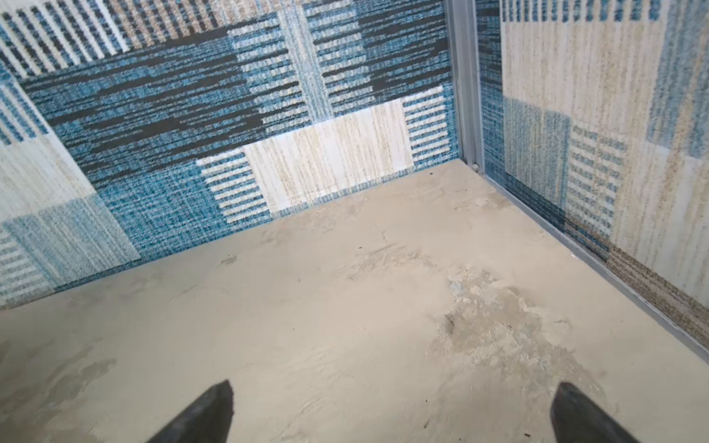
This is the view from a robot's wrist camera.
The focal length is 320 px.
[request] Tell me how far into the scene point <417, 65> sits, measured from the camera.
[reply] From the viewpoint of this photo, point <417, 65> is 495 mm away.
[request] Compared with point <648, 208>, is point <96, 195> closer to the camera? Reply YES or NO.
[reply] NO
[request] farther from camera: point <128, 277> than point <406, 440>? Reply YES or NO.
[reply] YES
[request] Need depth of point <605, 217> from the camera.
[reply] Point <605, 217> appears at a camera distance of 309 mm.
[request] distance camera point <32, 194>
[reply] The distance from the camera to point <32, 194> is 506 mm.
